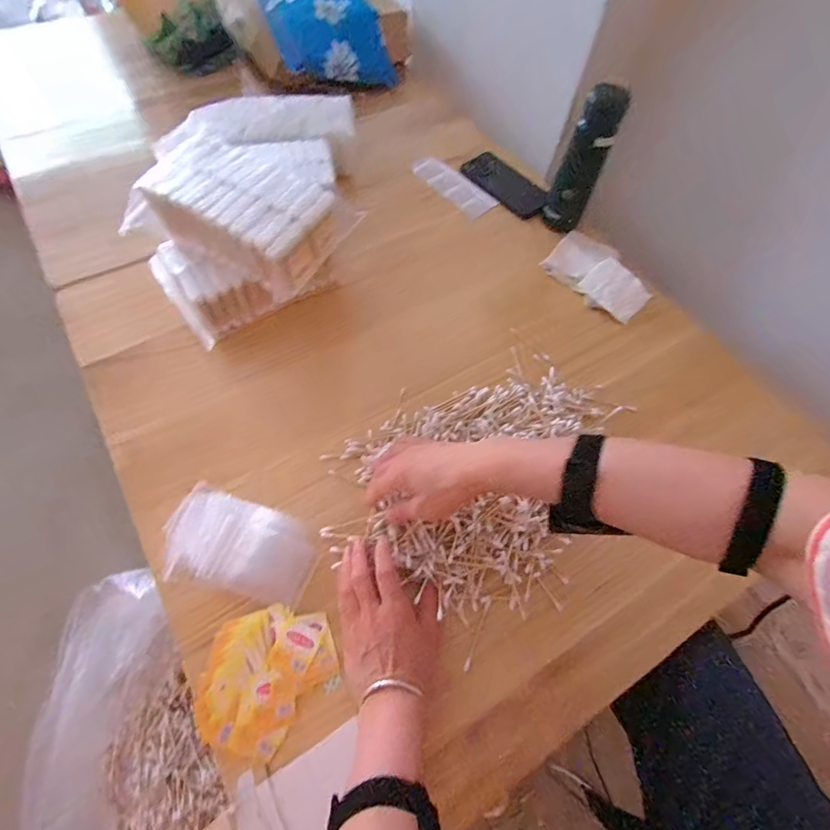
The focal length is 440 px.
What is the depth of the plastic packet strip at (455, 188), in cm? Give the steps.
Edges: (420, 160), (488, 212)
Actual size ~ 13.8 cm
Apparent size = sqrt((488 - 420)**2 + (212 - 160)**2) = 86 px
Depth = focal length * actual size / apparent size = 440 * 13.8 / 86 = 70.6 cm
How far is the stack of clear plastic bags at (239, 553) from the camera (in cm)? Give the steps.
Edges: (165, 525), (314, 564)
Actual size ~ 16.1 cm
Apparent size = sqrt((314 - 165)**2 + (564 - 525)**2) = 154 px
Depth = focal length * actual size / apparent size = 440 * 16.1 / 154 = 46.0 cm
